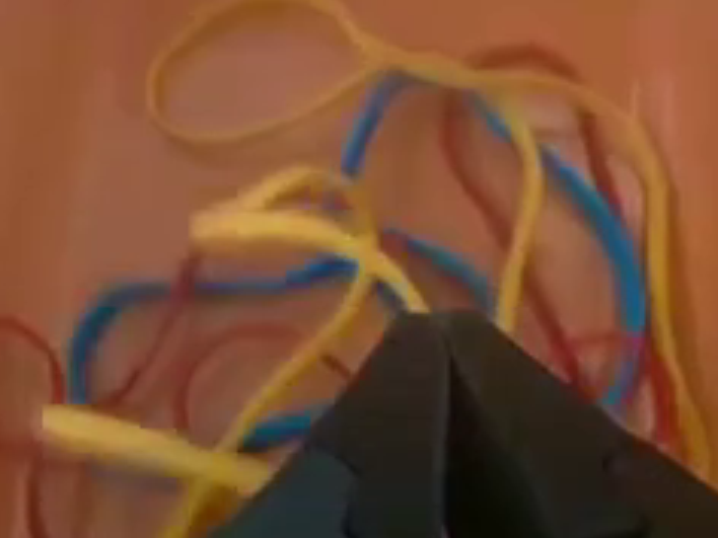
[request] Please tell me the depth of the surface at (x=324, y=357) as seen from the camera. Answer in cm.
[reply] About 17.0 centimetres
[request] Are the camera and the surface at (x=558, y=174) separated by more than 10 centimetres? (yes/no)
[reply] Yes
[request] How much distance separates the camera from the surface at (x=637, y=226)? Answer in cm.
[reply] About 17.7 centimetres
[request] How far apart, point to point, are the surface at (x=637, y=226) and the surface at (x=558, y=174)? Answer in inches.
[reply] About 0.7 inches
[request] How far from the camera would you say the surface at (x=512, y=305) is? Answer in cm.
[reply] About 17.2 centimetres
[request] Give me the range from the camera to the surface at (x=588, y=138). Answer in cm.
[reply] About 18.2 centimetres
